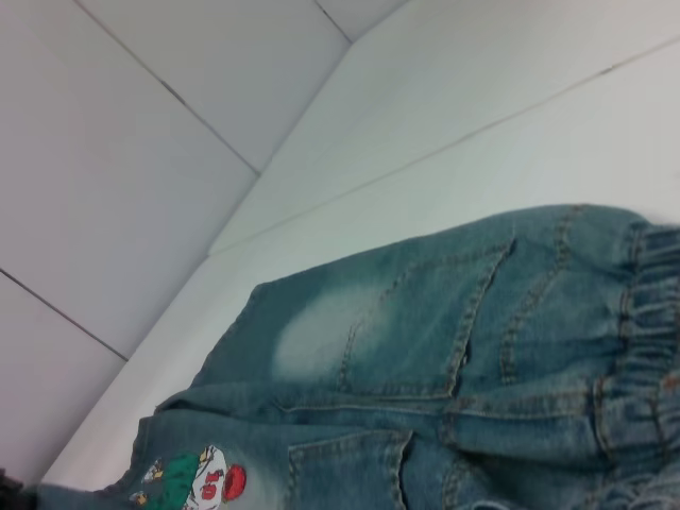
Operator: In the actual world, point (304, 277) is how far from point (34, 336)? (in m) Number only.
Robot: 0.465
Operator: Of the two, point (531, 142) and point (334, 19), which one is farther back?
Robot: point (334, 19)
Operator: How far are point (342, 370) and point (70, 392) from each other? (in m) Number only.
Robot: 0.593
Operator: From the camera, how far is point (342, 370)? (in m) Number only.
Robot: 0.476
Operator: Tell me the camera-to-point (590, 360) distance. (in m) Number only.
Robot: 0.306
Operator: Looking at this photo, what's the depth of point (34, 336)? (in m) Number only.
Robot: 0.892
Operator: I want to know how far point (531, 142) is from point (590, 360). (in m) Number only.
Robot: 0.239
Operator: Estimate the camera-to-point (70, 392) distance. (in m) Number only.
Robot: 0.914
